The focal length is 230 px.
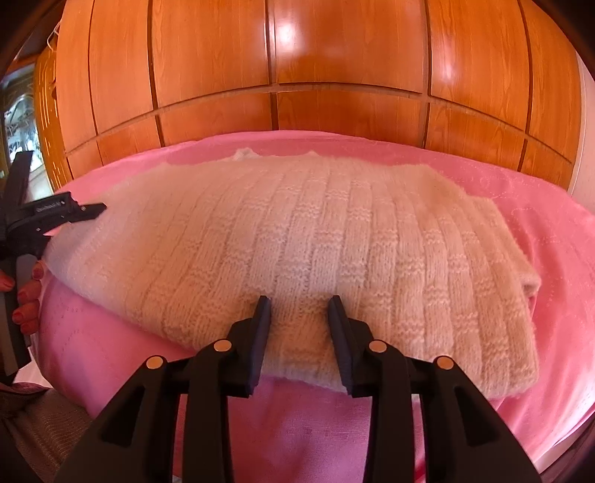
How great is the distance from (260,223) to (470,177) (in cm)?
40.5

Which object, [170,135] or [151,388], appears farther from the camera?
[170,135]

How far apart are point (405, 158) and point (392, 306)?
371 mm

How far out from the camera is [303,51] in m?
0.382

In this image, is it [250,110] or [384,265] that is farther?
[250,110]

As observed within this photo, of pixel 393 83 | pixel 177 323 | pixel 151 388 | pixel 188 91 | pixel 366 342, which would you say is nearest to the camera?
pixel 151 388

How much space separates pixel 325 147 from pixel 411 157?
0.175m

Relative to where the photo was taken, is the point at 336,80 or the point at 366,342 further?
the point at 336,80

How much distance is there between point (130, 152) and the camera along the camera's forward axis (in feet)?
1.916

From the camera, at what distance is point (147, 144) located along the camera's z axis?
0.568 metres

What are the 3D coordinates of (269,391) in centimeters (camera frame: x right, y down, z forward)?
(-1.3, 7.1, 9.6)

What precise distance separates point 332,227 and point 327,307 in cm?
5.5

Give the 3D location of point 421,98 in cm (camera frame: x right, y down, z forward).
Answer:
(30.5, -36.2, 40.5)

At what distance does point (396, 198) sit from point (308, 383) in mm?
149

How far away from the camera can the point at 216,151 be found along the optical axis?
458 mm

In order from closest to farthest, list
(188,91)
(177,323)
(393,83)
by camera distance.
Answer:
1. (177,323)
2. (393,83)
3. (188,91)

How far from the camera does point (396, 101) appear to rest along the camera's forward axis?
0.427 metres

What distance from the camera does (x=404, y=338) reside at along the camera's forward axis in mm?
102

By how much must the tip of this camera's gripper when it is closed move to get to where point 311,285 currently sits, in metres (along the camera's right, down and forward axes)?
(0.008, -0.015, 0.000)

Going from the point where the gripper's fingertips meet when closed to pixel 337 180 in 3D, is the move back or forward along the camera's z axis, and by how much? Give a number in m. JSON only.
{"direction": "forward", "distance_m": 0.059}

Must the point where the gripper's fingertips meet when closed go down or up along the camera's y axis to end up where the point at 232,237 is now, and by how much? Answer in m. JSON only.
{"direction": "up", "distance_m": 0.043}

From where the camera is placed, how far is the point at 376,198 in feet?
0.554

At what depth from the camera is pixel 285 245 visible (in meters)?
0.144

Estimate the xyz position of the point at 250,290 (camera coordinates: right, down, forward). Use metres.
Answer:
(-0.026, 0.026, 0.131)

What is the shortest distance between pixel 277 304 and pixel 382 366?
0.231 feet

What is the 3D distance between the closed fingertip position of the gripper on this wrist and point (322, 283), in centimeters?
2.1

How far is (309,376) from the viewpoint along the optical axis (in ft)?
0.323
